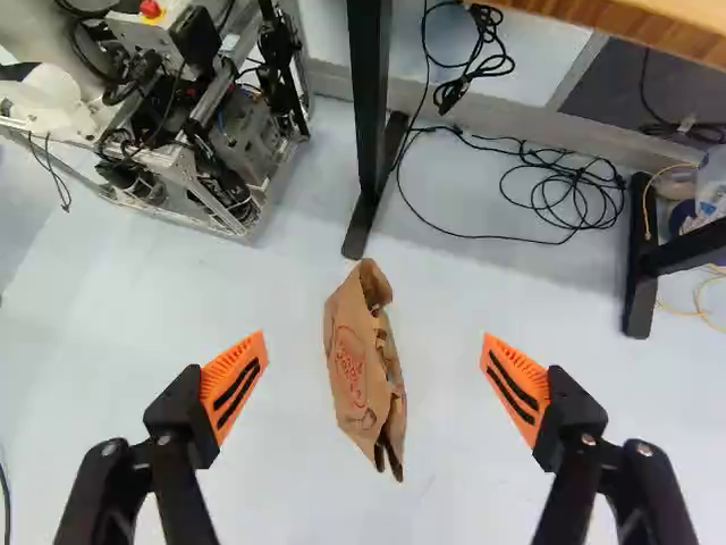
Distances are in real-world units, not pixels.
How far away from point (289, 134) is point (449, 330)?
0.808 meters

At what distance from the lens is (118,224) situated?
2.941 ft

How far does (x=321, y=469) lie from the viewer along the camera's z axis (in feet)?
2.324

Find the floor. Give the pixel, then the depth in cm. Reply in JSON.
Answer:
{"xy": [278, 483], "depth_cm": 70.0}

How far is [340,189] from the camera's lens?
928 mm

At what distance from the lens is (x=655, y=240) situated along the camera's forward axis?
835mm

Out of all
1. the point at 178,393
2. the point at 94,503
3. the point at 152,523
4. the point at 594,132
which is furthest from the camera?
the point at 594,132

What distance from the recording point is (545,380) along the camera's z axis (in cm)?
13.1

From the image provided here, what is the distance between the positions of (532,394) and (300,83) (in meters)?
0.990

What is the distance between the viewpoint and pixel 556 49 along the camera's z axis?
0.701 meters

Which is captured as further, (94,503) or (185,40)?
(185,40)

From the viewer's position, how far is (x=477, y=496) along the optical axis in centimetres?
69.4

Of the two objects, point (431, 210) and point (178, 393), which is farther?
point (431, 210)

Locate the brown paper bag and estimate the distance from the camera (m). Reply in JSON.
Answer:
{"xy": [365, 380], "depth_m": 0.516}

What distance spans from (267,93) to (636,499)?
958mm

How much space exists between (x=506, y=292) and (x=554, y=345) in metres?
0.203

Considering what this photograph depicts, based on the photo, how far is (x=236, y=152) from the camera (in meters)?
0.672

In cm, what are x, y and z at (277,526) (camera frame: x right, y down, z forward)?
(-24.5, 61.4, 67.4)

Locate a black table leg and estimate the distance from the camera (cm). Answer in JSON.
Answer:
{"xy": [369, 108], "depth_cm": 50.0}

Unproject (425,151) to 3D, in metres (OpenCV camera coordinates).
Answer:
(0.189, -0.479, 0.973)
